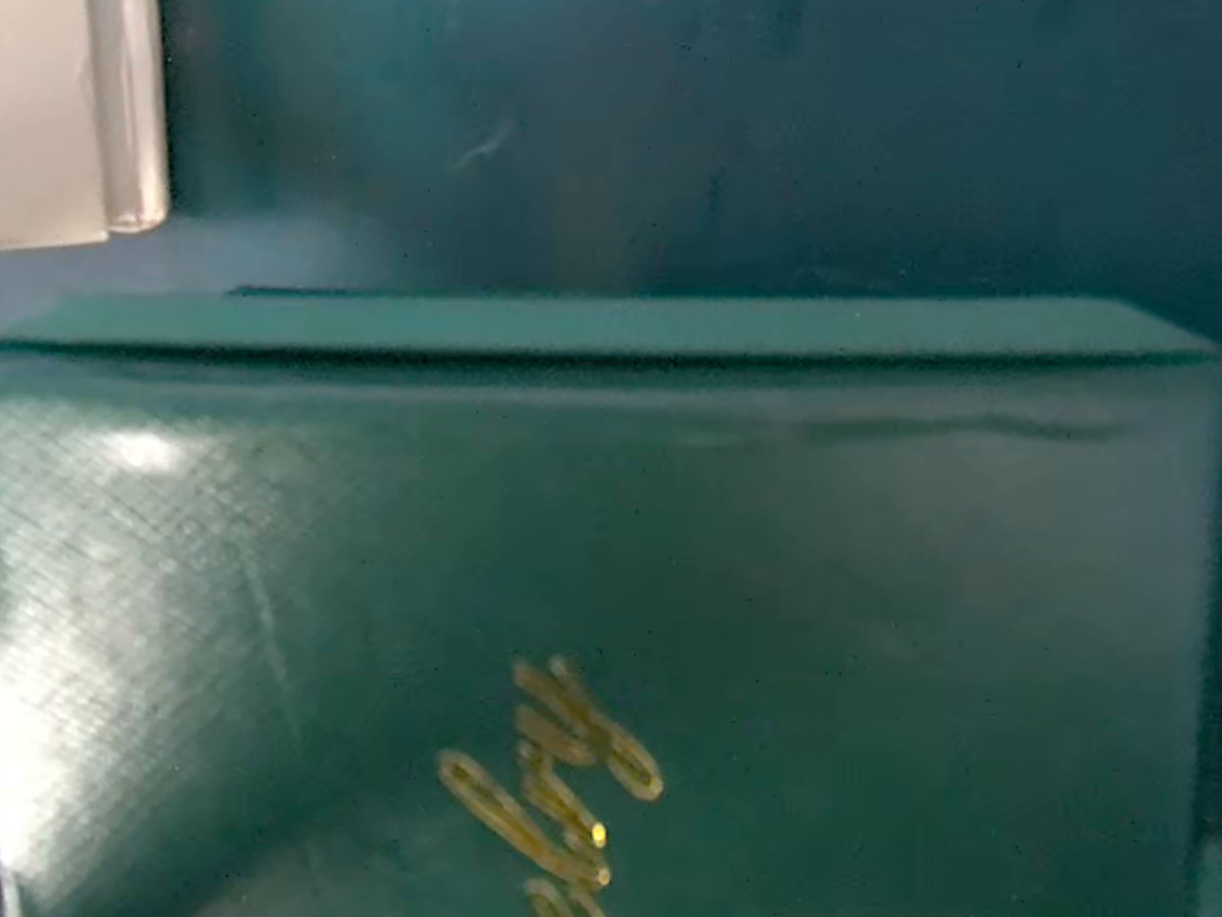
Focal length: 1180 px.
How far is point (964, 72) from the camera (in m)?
0.11
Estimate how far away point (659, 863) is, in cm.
7.6
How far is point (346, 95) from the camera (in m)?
0.15
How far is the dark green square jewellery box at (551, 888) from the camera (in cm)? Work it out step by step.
True size ≈ 7.7 cm
Endpoints: (18, 888), (1191, 888)
Size in pixels = 1191 − 18 = 1173 px
Depth = focal length × true size / size in pixels = 1180 × 7.7 / 1173 = 7.7 cm
